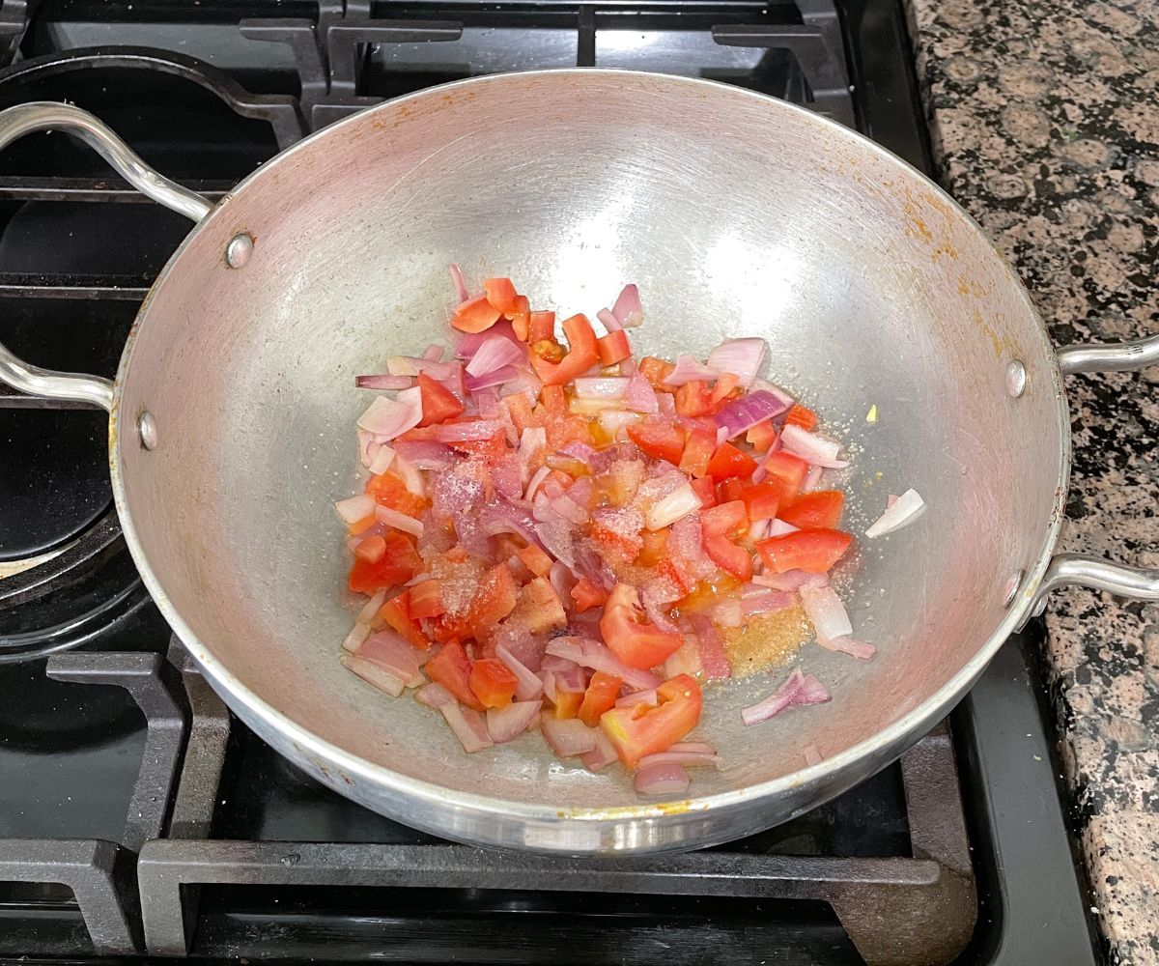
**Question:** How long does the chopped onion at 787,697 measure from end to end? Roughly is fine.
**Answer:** About 1 inch.

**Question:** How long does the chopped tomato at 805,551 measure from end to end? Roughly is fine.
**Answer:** About 1 inch.

